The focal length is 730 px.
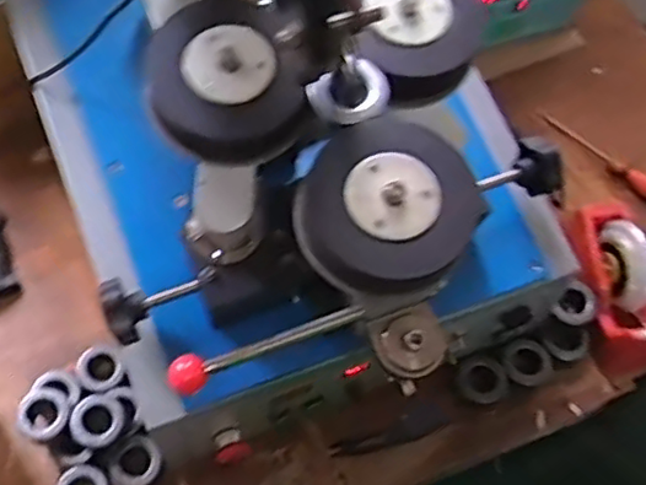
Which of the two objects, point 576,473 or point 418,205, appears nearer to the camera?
point 418,205

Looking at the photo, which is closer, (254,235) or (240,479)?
(254,235)

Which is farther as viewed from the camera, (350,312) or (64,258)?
(64,258)

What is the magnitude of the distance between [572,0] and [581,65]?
101 mm

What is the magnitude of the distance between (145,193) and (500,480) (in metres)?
1.048

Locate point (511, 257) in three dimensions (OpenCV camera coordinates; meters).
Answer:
(0.202, 0.017, 0.803)

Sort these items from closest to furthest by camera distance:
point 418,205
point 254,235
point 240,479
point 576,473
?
point 418,205
point 254,235
point 240,479
point 576,473

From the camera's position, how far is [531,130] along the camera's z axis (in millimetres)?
1128

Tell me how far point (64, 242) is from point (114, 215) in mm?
218

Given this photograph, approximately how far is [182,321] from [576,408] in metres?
0.520

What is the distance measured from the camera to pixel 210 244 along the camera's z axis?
0.687 meters

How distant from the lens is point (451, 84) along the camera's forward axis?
2.154 ft

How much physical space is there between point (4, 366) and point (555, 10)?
36.87 inches

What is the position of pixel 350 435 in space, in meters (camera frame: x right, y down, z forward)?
(0.033, 0.235, 0.884)

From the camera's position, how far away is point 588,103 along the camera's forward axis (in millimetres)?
1221

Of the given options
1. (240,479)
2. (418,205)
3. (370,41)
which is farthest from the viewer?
(240,479)

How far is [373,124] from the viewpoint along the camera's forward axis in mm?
589

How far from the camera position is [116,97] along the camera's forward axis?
0.809m

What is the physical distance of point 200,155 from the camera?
605 mm

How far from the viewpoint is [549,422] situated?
3.029 ft

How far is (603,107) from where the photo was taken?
3.998 ft

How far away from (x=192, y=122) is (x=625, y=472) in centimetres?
125.4

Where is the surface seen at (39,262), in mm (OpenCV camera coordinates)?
(-381, 26, 959)
